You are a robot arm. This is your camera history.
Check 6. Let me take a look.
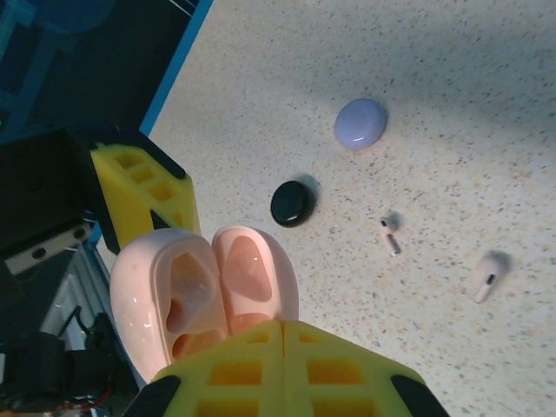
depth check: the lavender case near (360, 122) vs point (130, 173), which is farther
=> The lavender case near (360, 122)
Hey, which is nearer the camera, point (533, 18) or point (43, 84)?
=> Point (533, 18)
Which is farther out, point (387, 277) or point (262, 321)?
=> Point (387, 277)
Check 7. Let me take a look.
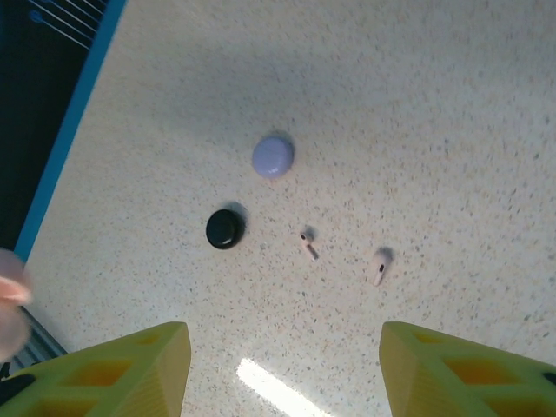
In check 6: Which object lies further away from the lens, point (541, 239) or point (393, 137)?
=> Point (393, 137)
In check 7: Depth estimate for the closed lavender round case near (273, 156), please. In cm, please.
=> 38.5 cm
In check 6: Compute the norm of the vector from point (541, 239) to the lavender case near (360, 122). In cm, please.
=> 16.6 cm
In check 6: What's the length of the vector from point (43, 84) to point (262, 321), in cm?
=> 66.8 cm
